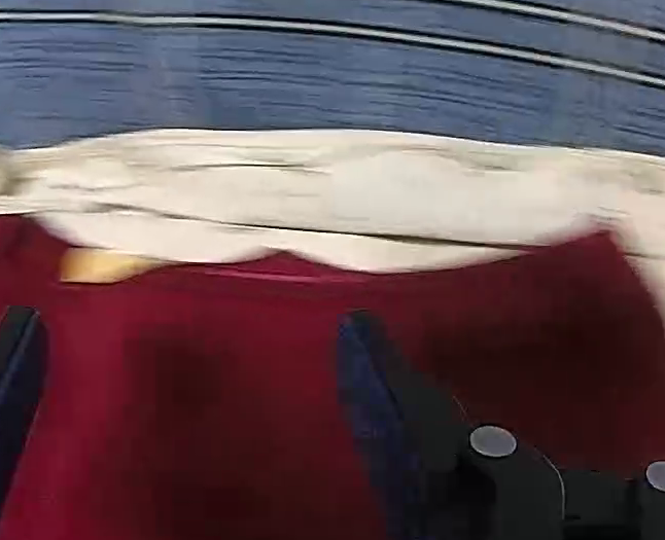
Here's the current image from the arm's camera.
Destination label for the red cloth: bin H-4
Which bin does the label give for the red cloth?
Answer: The label gives bin H-4 for the red cloth.
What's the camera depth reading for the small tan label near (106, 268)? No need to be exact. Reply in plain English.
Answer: The small tan label near (106, 268) is at a depth of 208 millimeters.
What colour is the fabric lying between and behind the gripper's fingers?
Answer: Deep red
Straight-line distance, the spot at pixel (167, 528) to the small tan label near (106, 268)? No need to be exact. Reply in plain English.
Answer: The direct distance between the spot at pixel (167, 528) and the small tan label near (106, 268) works out to 96 millimeters.
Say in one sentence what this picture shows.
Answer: A blurry view past a dark gripper shows deep red fabric in front of cream-coloured fabric, with a streaked blue surface beyond.
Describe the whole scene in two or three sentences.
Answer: Dark gripper fingers reach in from the bottom of the view over a spread of deep red fabric. Behind it lies a band of wrinkled cream fabric, with a small yellowish-tan patch where the two meet on the left. A blue surface crossed by pale and dark lines fills the top, and the picture is blurred.
